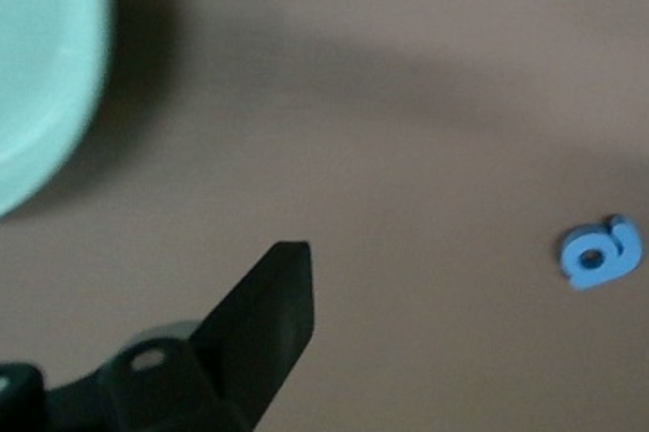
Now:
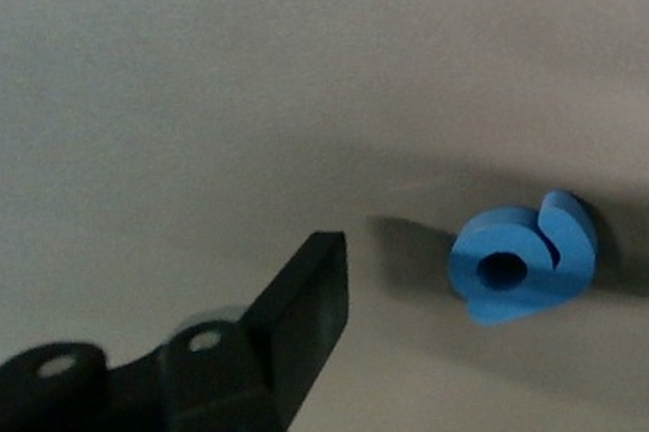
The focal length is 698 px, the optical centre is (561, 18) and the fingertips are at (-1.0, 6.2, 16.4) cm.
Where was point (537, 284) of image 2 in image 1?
[610, 265]
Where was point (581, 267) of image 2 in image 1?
[634, 254]
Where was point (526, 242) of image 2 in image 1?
[603, 243]
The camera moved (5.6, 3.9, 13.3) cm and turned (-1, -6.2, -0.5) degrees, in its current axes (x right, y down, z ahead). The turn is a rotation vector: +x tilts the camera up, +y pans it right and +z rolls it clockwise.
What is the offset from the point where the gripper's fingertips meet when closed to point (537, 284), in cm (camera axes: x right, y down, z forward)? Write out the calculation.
Same point in image 1: (610, 265)
Lens distortion: small
Corrected for the turn = (610, 265) rotated by (1, 6.2, 0.5) degrees = (684, 255)
Shift in x = 684 - 537 = 147 px
Pixels from centre = 684 - 561 = 123 px
Depth = (focal length * move right - pixels from centre * move ahead) / shift = (698 * 5.6 - 123 * 13.3) / 147 = (3908.8 - 1635.9) / 147 = 2272.9 / 147 = 15.5 cm
Right of the camera = (x - centre x) * depth / focal length = (537 - 561) * 15.5 / 698 = -0.5 cm
Down from the camera = (y - centre y) * depth / focal length = (284 - 18) * 15.5 / 698 = 5.9 cm
From the fingertips = (right, down, depth) - fingertips = (-0.5, 5.9, 15.5) - (-1.0, 6.2, 16.4) = (0.5, -0.3, -0.9) cm
Between the fingers? yes
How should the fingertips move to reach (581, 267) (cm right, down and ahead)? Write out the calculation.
Same point in image 1: (634, 254)
Lens distortion: small
Corrected for the turn = (634, 254) rotated by (1, 6.2, 0.5) degrees = (709, 245)
Shift in x = 709 - 581 = 128 px
Pixels from centre = 709 - 561 = 148 px
Depth = (focal length * move right - pixels from centre * move ahead) / shift = (698 * 5.6 - 148 * 13.3) / 128 = (3908.8 - 1968.4) / 128 = 1940.4 / 128 = 15.2 cm
Right of the camera = (x - centre x) * depth / focal length = (581 - 561) * 15.2 / 698 = 0.4 cm
Down from the camera = (y - centre y) * depth / focal length = (267 - 18) * 15.2 / 698 = 5.4 cm
From the fingertips = (right, down, depth) - fingertips = (0.4, 5.4, 15.2) - (-1.0, 6.2, 16.4) = (1.4, -0.8, -1.2) cm
Between the fingers? yes
